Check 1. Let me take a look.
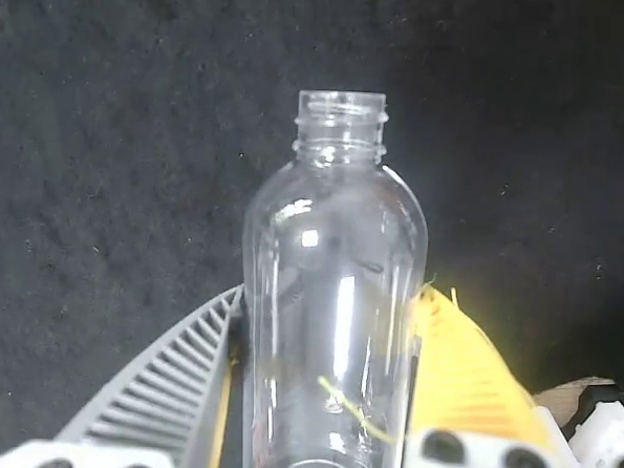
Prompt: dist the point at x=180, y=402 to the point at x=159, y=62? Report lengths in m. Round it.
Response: The real-world distance between the point at x=180, y=402 and the point at x=159, y=62 is approximately 0.14 m.

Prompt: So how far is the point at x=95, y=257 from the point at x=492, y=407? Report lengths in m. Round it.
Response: A string stretched from the point at x=95, y=257 to the point at x=492, y=407 would measure 0.18 m.

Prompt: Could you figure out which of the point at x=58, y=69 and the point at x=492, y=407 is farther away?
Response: Between the point at x=58, y=69 and the point at x=492, y=407, the object deeper in the scene is the point at x=58, y=69.

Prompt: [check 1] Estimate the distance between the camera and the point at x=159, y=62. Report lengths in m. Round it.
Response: The point at x=159, y=62 has a depth from the camera of 0.19 m.

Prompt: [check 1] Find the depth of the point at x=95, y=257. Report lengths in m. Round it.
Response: Measured from the camera, the point at x=95, y=257 is 0.22 m away.

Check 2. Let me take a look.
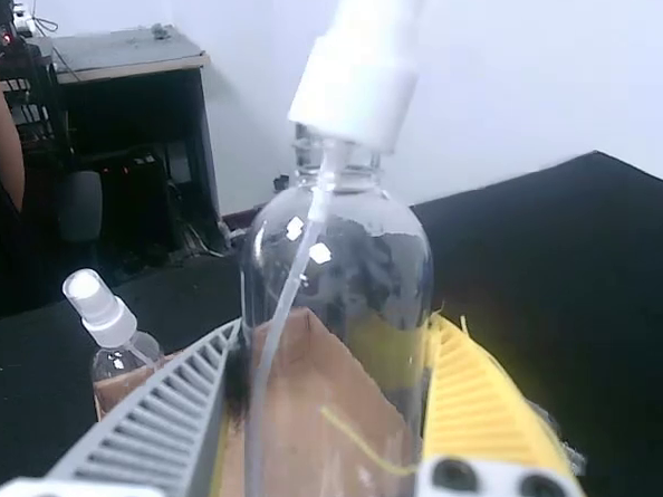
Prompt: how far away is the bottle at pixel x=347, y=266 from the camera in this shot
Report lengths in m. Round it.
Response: Relative to the camera, the bottle at pixel x=347, y=266 sits at a depth of 0.10 m.

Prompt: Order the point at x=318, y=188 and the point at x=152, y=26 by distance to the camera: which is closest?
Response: Looking at the point at x=318, y=188 and the point at x=152, y=26, the camera sits closer to the point at x=318, y=188.

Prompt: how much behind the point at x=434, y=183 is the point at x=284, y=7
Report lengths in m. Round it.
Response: Behind the point at x=434, y=183, at a greater camera distance, sits the point at x=284, y=7, by 0.43 m.

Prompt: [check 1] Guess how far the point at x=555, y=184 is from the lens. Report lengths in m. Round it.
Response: The estimated depth of the point at x=555, y=184 from the camera is 0.19 m.

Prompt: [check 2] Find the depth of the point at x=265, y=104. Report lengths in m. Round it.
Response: The depth at the point at x=265, y=104 is 1.77 m.

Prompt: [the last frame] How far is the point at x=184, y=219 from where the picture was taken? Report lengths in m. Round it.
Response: The point at x=184, y=219 appears at a camera distance of 2.01 m.

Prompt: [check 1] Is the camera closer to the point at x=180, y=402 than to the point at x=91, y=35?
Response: yep

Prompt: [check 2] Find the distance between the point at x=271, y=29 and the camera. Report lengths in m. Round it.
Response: By my estimate, the point at x=271, y=29 is 1.66 m from the camera.

